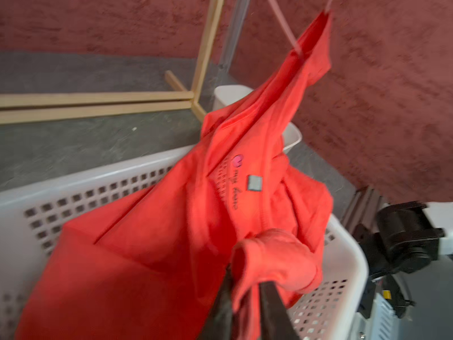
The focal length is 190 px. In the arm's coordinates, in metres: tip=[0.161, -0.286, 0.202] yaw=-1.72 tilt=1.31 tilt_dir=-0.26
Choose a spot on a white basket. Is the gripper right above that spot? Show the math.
White basket: pixel (23, 215)
Going straight down, the gripper lands at: (247, 276)
Error right in the image ≈ -0.158 m
Error up in the image ≈ 0.056 m
Image right, in the arm's axes = (cos(yaw), sin(yaw)) = (cos(-1.72), sin(-1.72)) = (-0.149, -0.989)
Image up, in the arm's axes = (-sin(yaw), cos(yaw)) = (0.989, -0.149)
Move = error right × image right + error up × image up = -0.158 × (-0.149, -0.989) + 0.056 × (0.989, -0.149) = (0.079, 0.148) m
New position = tip + move = (0.161, -0.286) + (0.079, 0.148) = (0.240, -0.138) m
Length of the move = √(0.079² + 0.148²) = 0.168 m
Lined up (within 0.02 m)? 0.168 ≥ 0.02, so no
